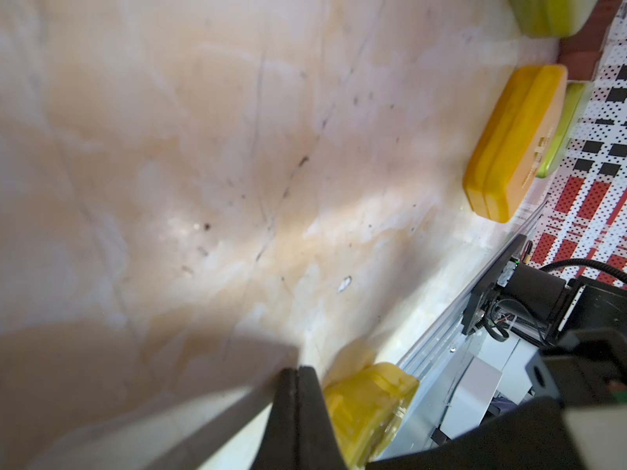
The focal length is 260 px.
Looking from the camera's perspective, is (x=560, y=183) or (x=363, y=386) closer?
(x=363, y=386)

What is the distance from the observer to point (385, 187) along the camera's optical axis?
9.7 cm

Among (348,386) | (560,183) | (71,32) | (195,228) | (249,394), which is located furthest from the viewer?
(560,183)

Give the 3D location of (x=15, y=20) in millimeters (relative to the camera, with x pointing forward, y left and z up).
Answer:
(27, 33, 22)

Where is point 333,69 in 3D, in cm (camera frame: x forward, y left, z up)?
(6.1, -0.4, 3.6)

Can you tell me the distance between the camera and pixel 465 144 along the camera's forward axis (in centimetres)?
13.5

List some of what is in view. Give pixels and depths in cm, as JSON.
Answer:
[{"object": "orange-yellow pillbox", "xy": [514, 141], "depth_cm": 14.4}]

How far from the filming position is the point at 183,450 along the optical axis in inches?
2.87

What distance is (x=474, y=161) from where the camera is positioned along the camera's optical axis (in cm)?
15.0

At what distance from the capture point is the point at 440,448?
0.369 feet

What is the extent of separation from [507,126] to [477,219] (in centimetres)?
7.7

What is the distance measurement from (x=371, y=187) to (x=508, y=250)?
368 millimetres

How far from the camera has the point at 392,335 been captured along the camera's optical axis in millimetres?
170

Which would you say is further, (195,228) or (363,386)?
(363,386)

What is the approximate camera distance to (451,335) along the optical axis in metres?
0.318

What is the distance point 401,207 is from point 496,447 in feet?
0.295

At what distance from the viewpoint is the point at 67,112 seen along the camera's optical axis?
32 millimetres

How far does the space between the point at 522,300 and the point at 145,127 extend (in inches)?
16.97
